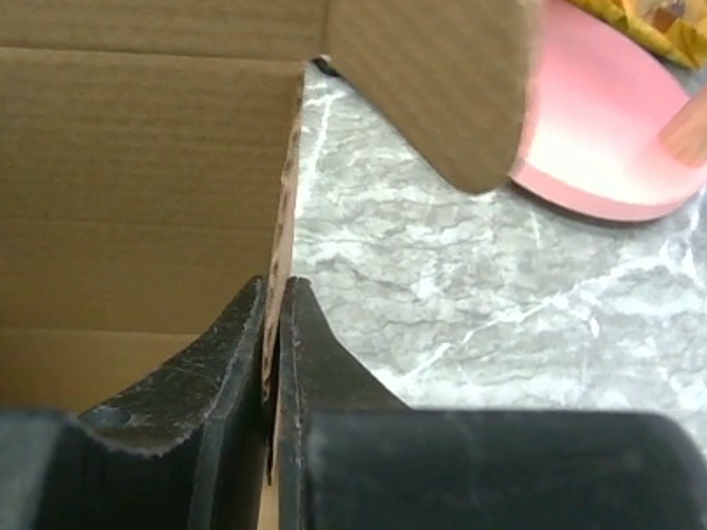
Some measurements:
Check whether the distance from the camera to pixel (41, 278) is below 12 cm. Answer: No.
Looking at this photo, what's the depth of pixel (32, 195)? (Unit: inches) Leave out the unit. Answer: 5.2
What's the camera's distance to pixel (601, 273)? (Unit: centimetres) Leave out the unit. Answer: 36.7
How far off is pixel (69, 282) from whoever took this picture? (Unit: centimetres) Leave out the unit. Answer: 16.1
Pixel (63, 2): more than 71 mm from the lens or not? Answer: Yes.
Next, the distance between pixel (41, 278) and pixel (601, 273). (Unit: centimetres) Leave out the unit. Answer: 29.0
